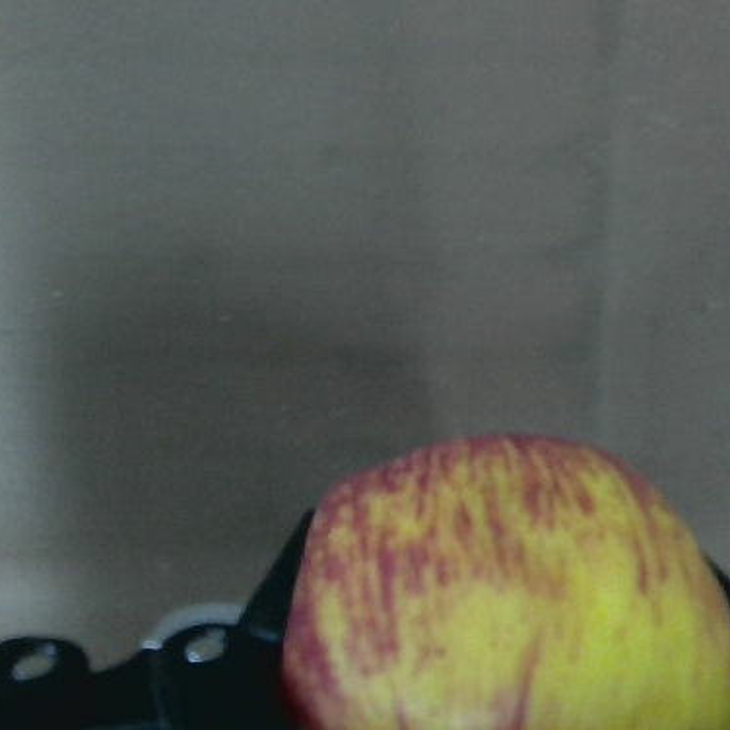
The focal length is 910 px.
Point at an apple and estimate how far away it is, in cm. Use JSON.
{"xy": [496, 583], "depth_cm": 10.7}
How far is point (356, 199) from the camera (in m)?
0.176
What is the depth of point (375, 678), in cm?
10.3
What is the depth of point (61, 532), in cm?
19.4
